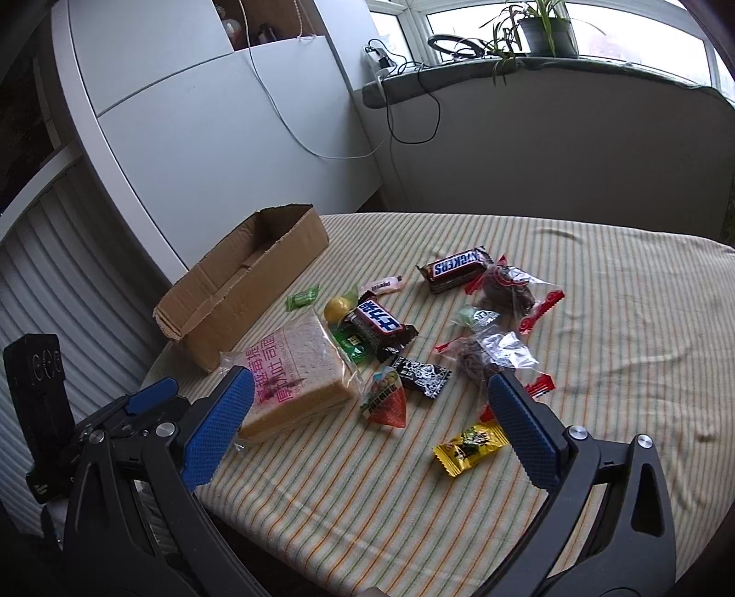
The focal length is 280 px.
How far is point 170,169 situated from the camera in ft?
1.179

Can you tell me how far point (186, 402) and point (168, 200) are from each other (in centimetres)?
37.9

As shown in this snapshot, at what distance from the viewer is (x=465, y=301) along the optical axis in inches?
9.92

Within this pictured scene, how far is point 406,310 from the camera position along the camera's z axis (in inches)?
10.61

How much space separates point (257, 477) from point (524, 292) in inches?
10.39

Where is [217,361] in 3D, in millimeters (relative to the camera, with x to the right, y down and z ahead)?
(-181, 85, 297)

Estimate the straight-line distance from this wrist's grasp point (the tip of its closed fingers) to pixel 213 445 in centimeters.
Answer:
7.9

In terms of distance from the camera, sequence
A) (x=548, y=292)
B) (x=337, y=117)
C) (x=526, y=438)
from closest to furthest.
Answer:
1. (x=526, y=438)
2. (x=548, y=292)
3. (x=337, y=117)

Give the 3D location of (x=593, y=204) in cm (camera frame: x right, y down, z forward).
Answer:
(56.1, -21.5, 51.8)

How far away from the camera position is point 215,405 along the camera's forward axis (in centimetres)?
7.5

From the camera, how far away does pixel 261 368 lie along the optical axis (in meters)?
0.220

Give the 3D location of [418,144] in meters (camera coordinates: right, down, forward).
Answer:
(0.134, -0.394, 0.685)

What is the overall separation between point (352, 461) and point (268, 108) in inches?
24.83

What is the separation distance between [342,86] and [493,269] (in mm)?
715

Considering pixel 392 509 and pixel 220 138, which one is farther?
pixel 220 138

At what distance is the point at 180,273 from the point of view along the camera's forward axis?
0.407 m

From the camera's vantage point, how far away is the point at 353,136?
713mm

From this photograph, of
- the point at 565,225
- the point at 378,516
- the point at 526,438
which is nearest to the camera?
the point at 526,438

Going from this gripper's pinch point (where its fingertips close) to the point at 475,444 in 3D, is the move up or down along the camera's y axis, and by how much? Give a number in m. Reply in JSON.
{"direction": "down", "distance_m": 0.059}

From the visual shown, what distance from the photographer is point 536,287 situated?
0.198 metres

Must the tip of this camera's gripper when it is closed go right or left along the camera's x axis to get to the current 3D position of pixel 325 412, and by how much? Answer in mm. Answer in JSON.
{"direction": "left", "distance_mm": 36}

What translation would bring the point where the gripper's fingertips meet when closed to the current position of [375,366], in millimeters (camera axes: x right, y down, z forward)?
(5, 27, 105)

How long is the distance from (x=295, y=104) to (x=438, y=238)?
493 millimetres

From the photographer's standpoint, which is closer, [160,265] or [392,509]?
[392,509]

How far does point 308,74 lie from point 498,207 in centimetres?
60.7

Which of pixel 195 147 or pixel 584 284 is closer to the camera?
pixel 584 284

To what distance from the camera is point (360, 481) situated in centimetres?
16.3
